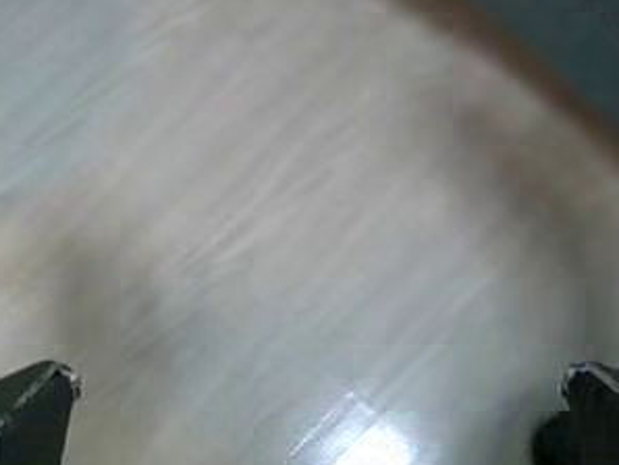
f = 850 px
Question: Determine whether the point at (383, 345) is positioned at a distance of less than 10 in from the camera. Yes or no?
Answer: No.

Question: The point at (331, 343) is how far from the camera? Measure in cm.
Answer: 65.1 cm.

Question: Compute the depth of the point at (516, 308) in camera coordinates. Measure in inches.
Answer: 26.1 in.

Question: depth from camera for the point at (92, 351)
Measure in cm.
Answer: 66.1 cm.

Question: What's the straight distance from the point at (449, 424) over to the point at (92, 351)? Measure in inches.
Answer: 11.1 in.

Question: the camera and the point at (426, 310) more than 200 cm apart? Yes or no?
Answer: No.

